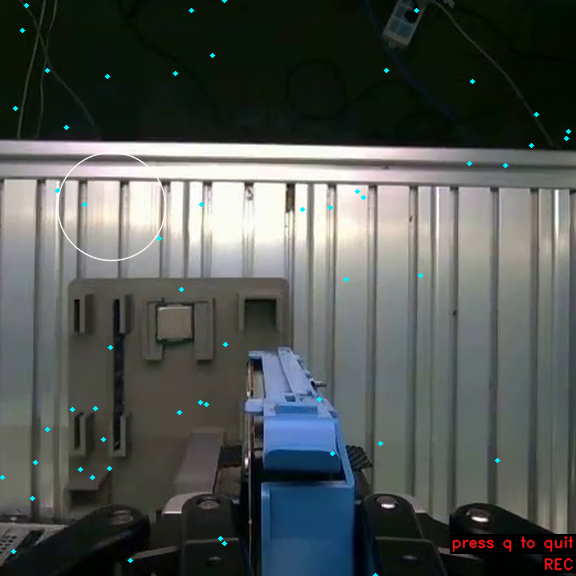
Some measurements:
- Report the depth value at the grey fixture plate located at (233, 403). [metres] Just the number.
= 0.477
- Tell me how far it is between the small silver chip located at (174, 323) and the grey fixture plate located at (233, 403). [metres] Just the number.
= 0.094
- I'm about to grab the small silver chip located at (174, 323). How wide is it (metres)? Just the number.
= 0.033
